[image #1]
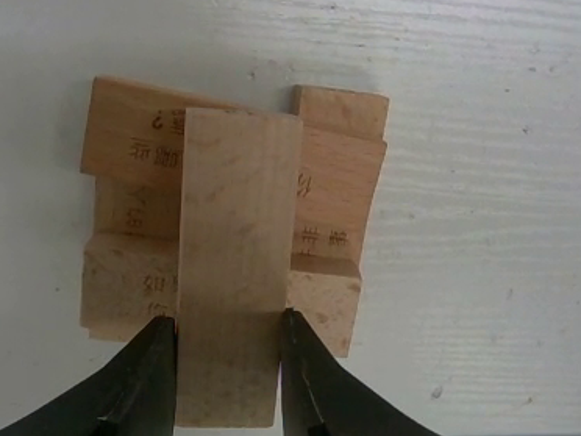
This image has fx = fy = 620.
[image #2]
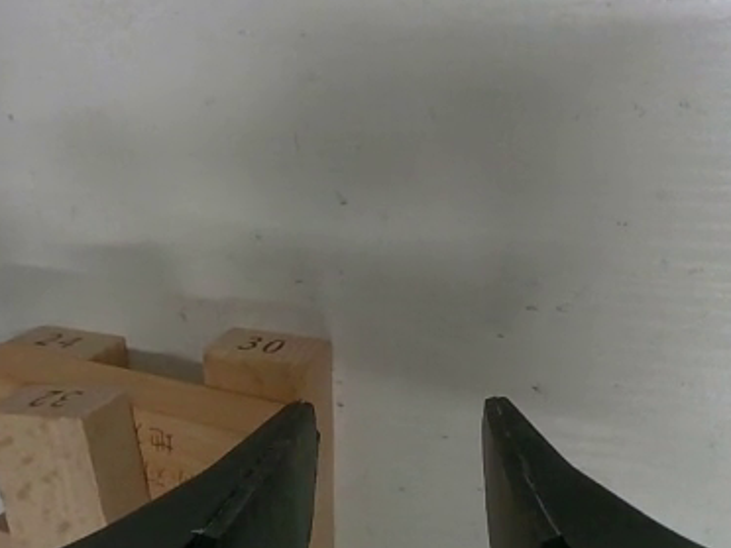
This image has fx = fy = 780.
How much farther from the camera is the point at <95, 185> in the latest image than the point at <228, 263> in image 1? 4.4 cm.
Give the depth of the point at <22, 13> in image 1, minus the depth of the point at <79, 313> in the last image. -2.6 cm.
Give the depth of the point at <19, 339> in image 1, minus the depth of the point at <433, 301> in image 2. 3.0 cm.
